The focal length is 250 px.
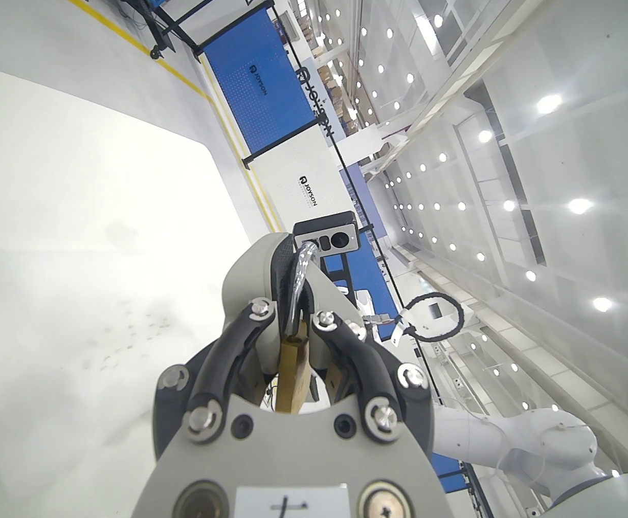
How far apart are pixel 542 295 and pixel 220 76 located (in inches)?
259.85

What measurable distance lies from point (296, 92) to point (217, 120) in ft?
3.19

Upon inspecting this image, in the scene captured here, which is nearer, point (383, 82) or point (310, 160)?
point (310, 160)

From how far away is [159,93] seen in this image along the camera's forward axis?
1696mm

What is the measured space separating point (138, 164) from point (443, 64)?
600.9 cm

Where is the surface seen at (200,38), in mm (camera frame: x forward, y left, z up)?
(2636, 1329, 2606)

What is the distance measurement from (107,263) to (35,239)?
7.6 centimetres

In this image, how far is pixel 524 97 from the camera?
3.49m

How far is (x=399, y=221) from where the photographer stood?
7.58 metres

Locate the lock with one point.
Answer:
(294, 368)

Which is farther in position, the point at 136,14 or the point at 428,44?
the point at 428,44

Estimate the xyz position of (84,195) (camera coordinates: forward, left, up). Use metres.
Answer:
(0.276, 0.286, 0.080)

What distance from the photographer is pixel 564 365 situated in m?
4.63

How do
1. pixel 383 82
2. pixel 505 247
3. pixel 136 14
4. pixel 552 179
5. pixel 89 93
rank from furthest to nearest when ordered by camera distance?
pixel 383 82, pixel 505 247, pixel 552 179, pixel 136 14, pixel 89 93

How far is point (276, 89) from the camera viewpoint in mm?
2782

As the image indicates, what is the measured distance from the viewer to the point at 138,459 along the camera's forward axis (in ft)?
0.78

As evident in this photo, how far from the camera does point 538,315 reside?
4959mm

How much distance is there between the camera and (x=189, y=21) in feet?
7.80
